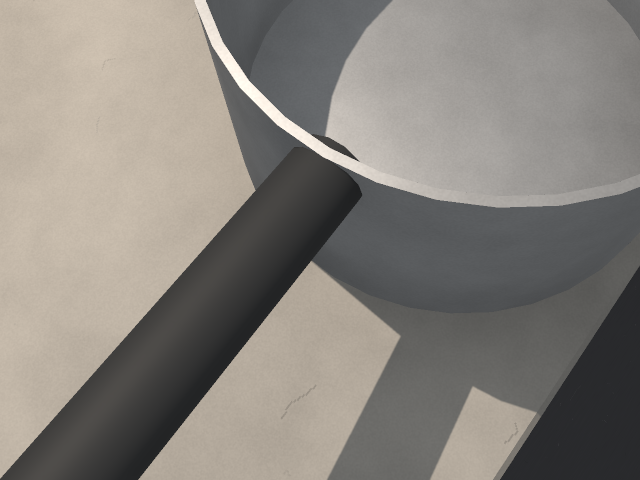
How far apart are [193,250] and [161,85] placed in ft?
0.237

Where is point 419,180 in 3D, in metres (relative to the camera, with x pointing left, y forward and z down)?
(-0.036, 0.296, -0.022)

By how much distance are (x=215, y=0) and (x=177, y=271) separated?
9.6 centimetres

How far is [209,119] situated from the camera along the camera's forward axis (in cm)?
31.3

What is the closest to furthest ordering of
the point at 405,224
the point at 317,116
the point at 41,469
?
the point at 41,469 < the point at 405,224 < the point at 317,116

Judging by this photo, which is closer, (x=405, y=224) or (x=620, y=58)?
(x=405, y=224)

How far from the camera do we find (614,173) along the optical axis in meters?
0.294

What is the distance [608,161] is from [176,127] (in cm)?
16.3

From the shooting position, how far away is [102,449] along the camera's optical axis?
159mm

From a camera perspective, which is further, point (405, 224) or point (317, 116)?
point (317, 116)

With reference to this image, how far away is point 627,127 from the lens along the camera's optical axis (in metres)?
0.301

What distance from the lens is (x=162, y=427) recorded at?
6.56 inches

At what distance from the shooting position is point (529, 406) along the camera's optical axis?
0.879 feet

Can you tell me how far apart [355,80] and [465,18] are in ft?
0.172

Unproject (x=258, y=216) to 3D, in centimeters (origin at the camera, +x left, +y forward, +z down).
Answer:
(1.4, 18.8, -0.5)

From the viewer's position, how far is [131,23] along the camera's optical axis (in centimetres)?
33.1

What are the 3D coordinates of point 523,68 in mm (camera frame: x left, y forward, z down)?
(-79, 312, -66)

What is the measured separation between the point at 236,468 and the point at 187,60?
16.0cm

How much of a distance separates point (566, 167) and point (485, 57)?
5.5 centimetres

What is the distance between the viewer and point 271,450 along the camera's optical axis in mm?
265

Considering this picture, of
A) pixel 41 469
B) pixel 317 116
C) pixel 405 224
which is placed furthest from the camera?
pixel 317 116

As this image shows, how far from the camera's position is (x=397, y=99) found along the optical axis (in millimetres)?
309
